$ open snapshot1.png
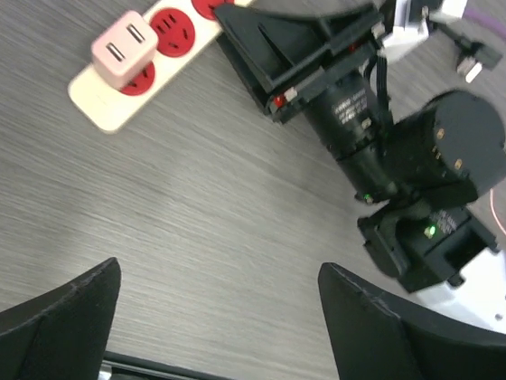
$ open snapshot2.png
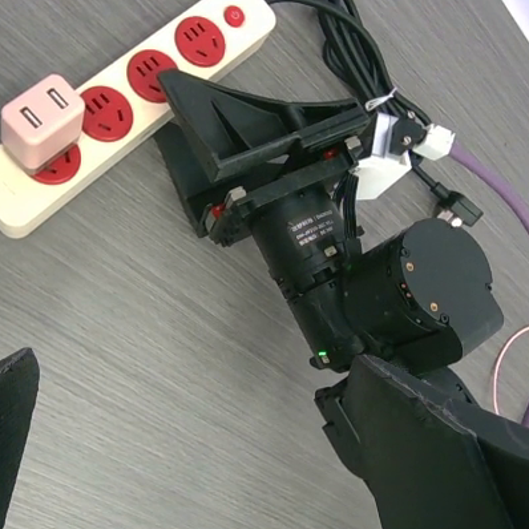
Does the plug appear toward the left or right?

left

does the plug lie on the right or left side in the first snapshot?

left

